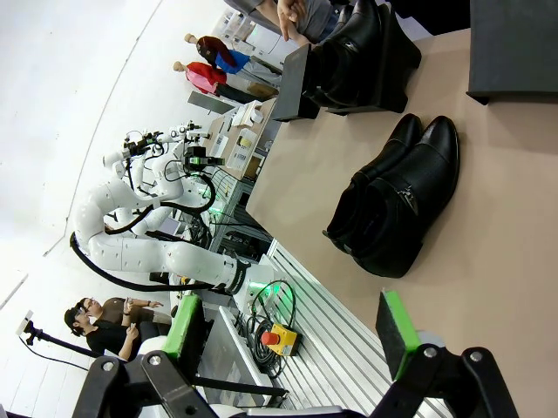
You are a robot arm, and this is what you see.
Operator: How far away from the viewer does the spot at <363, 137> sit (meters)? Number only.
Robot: 0.691
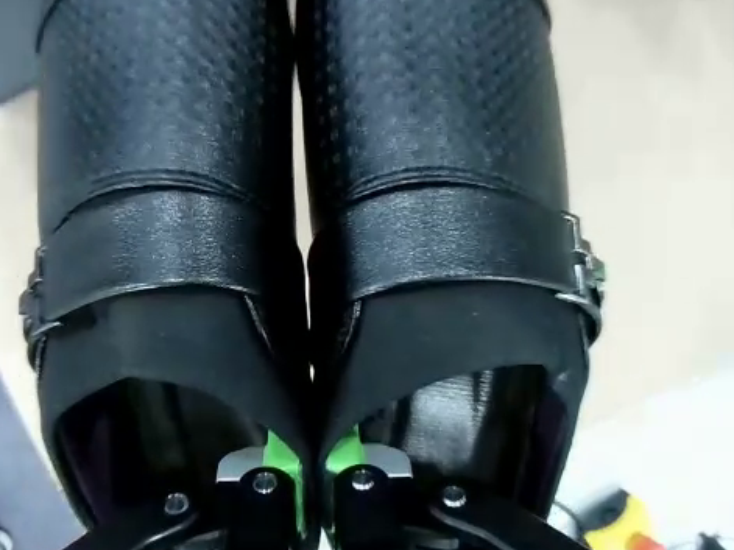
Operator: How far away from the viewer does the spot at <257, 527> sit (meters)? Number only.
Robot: 0.093
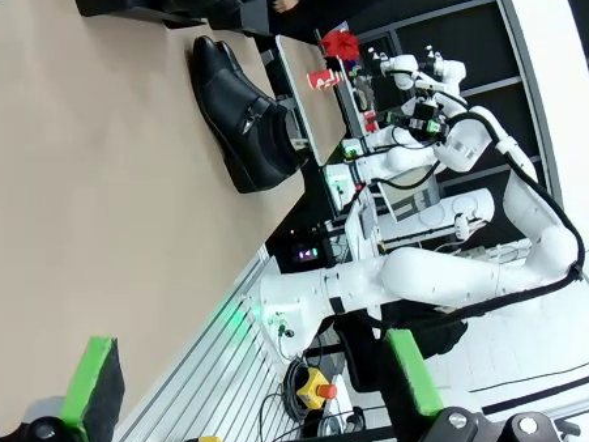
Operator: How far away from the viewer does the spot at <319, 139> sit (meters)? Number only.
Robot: 2.182
